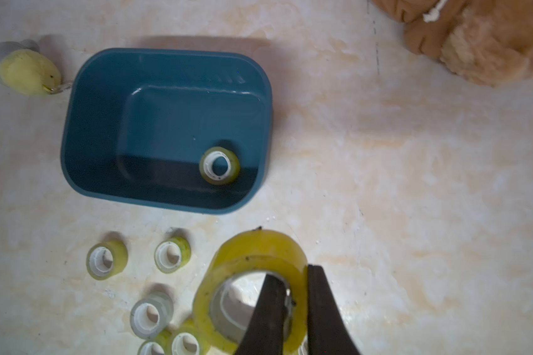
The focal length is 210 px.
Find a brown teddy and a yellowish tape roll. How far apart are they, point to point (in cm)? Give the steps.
Brown teddy: at (496, 28), depth ≈ 17.7 cm
Yellowish tape roll: at (108, 255), depth ≈ 30.1 cm
Difference in the image plane ≈ 49.1 cm
Depth difference = 30.1 − 17.7 = 12.4 cm
Distance = √(difference in the image plane² + depth difference²) = √(49.1² + 12.4²) = 50.6 cm
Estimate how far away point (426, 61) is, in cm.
28.0
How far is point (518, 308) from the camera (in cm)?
24.3
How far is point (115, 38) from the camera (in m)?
0.34
